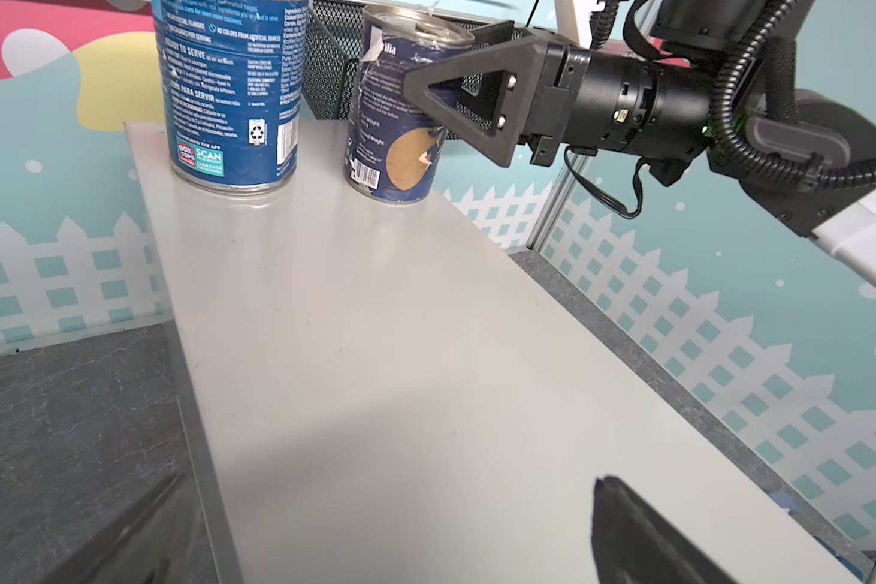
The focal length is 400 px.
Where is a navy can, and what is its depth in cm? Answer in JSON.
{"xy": [229, 7], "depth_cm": 20.0}
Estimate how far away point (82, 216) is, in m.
0.506
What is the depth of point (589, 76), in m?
0.237
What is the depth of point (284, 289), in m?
0.210
